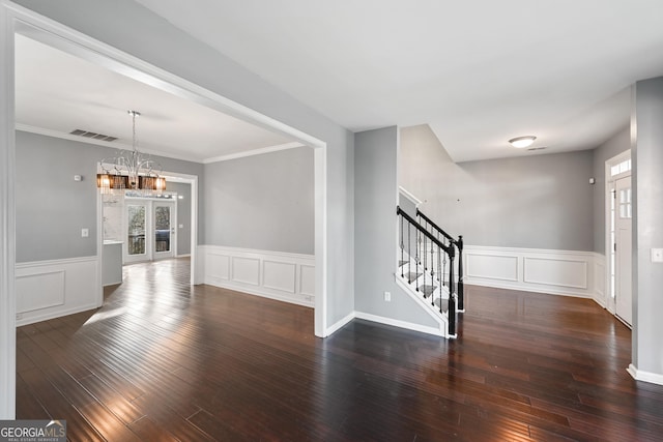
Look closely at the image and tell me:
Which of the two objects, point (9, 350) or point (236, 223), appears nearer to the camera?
point (9, 350)

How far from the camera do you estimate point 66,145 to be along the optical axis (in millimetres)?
4270

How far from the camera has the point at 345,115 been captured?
337 centimetres

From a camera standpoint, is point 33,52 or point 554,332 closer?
point 33,52

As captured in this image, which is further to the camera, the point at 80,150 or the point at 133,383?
the point at 80,150

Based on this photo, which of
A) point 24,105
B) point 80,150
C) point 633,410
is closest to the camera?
point 633,410

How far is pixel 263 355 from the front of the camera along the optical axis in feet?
9.59

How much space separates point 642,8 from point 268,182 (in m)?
4.68

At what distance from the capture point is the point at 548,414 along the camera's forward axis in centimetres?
204

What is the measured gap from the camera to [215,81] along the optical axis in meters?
2.07

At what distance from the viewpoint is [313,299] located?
459 centimetres

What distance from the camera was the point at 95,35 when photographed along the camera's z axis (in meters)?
1.43

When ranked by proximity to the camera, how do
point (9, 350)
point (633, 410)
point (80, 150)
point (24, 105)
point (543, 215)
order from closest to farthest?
point (9, 350), point (633, 410), point (24, 105), point (80, 150), point (543, 215)

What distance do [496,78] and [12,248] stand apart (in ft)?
11.3

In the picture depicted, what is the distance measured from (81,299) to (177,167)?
2.83 m

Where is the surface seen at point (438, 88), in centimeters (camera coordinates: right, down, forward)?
(104, -129, 265)

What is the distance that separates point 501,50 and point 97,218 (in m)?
5.90

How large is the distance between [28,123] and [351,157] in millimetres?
4557

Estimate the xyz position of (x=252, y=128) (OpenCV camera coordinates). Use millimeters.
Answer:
(-1162, -1352, 3998)

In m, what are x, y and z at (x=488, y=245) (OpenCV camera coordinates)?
(3.31, 0.52, 5.74)

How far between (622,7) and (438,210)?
4.72m

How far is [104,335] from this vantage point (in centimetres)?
338

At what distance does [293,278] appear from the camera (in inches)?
189
